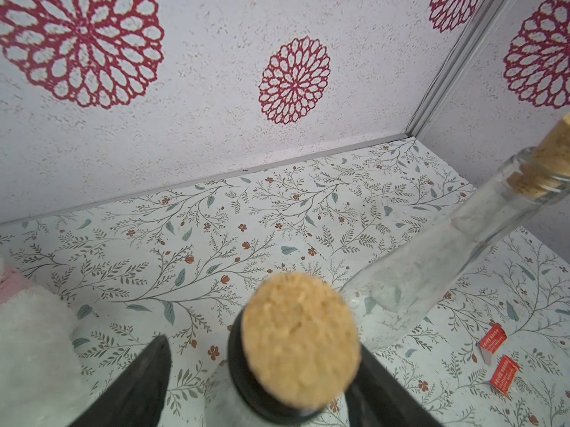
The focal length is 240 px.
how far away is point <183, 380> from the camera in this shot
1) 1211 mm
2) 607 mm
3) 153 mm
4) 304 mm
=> 4)
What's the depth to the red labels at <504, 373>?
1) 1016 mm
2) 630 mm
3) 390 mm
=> 3)
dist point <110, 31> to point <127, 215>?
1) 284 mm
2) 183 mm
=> 1)
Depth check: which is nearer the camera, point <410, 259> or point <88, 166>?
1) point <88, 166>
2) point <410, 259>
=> 2)
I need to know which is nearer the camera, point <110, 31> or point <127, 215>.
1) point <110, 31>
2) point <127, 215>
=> 1)
